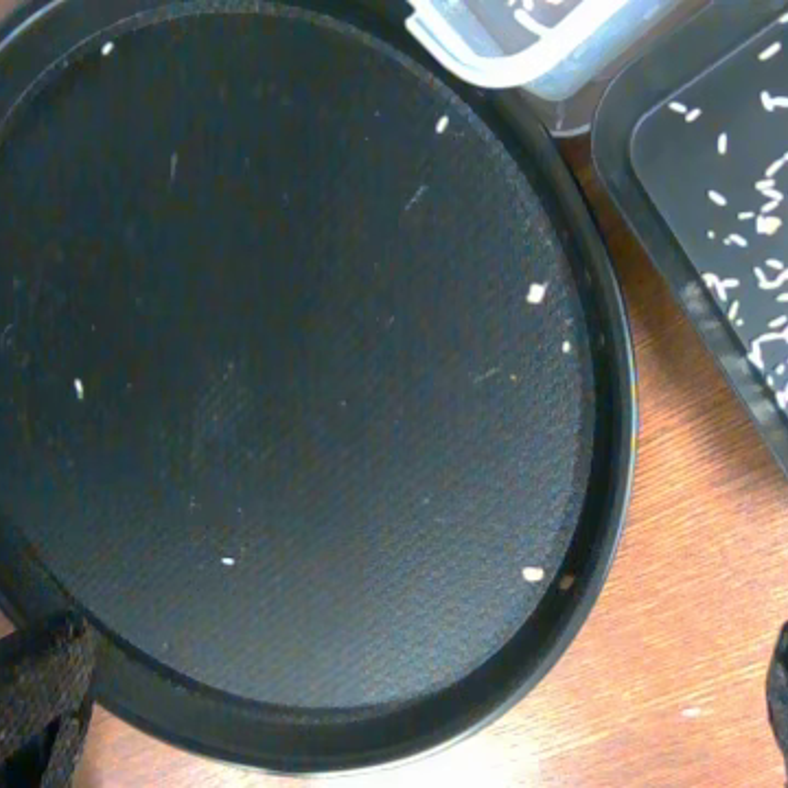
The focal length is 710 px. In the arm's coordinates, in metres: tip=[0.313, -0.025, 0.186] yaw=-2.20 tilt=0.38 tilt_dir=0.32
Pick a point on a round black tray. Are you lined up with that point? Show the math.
Round black tray: at (259, 349)
Going straight down, the gripper lands at: (583, 383)
Offset right in the picture ~ -0.142 m
Offset up in the picture ~ 0.007 m
Picture right, in the arm's axes = (cos(yaw), sin(yaw)) = (cos(-2.20), sin(-2.20)) = (-0.589, -0.808)
Picture up, in the arm's axes = (-sin(yaw), cos(yaw)) = (0.808, -0.589)
Move = offset right * picture right + offset up * picture up = -0.142 * (-0.589, -0.808) + 0.007 * (0.808, -0.589) = (0.089, 0.111) m
Goal = tip + move = (0.313, -0.025) + (0.089, 0.111) = (0.402, 0.086) m
Distance to move = sqrt(0.089**2 + 0.111**2) = 0.142 m
Lined up (within 0.02 m)? 0.142 >= 0.02, so no
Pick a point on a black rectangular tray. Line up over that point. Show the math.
Black rectangular tray: at (762, 198)
Going straight down, the gripper lands at: (583, 383)
Offset right in the picture ~ 0.057 m
Offset up in the picture ~ 0.068 m
Picture right, in the arm's axes = (cos(yaw), sin(yaw)) = (cos(-2.20), sin(-2.20)) = (-0.589, -0.808)
Picture up, in the arm's axes = (-sin(yaw), cos(yaw)) = (0.808, -0.589)
Move = offset right * picture right + offset up * picture up = 0.057 * (-0.589, -0.808) + 0.068 * (0.808, -0.589) = (0.021, -0.086) m
Goal = tip + move = (0.313, -0.025) + (0.021, -0.086) = (0.334, -0.111) m
Distance to move = sqrt(0.021**2 + (-0.086)**2) = 0.089 m
Lined up before the move (within 0.02 m)? 0.089 >= 0.02, so no
